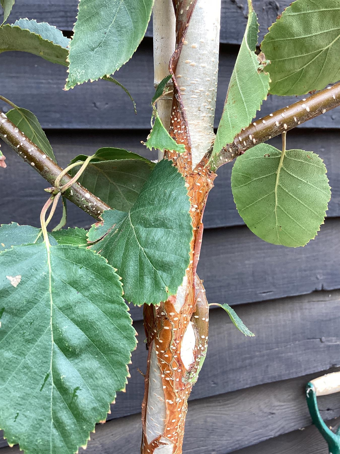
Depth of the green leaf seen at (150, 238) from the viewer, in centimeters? 23 centimeters.
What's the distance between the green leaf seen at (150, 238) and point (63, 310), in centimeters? 6 centimeters.
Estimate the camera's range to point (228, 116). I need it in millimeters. 228 millimeters.
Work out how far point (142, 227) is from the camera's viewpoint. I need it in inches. 9 inches.
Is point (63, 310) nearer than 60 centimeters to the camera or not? Yes.
